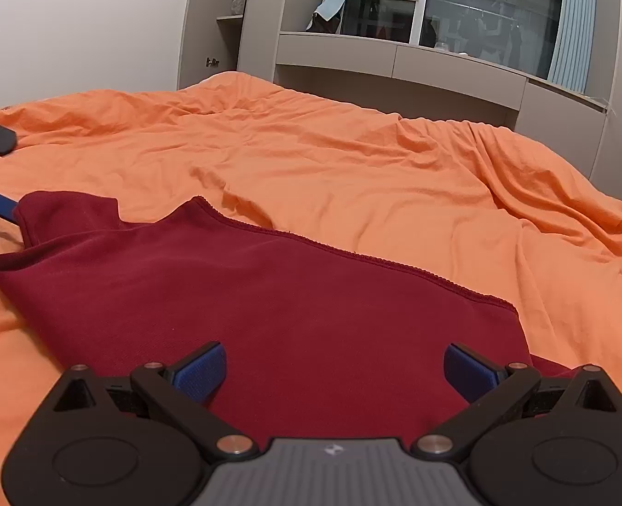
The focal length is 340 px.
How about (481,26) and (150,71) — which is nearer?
(150,71)

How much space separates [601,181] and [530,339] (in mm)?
1670

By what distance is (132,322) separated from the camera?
198 mm

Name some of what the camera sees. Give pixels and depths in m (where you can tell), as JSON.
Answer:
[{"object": "window", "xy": [470, 13]}, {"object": "dark red garment", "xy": [249, 293], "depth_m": 0.272}, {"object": "orange bedsheet", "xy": [378, 174], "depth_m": 0.679}]

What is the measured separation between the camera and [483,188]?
0.684 meters

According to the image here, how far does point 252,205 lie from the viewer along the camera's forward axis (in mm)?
441

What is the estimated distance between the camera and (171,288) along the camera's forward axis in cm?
24.5

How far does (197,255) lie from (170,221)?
74mm

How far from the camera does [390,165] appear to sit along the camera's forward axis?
77.0cm

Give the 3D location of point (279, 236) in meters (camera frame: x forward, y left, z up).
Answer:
(0.368, 0.034, 0.018)

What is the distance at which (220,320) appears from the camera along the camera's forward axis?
0.230 metres

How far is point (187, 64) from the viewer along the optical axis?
182.8 cm

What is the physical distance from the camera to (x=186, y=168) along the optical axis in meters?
0.586

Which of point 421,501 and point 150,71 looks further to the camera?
point 150,71

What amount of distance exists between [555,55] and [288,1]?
5.428 ft

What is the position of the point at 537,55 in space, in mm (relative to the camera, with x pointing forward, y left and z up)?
(1776, -1618, 1482)

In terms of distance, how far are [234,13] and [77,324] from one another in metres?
2.451

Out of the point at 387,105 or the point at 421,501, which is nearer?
the point at 421,501
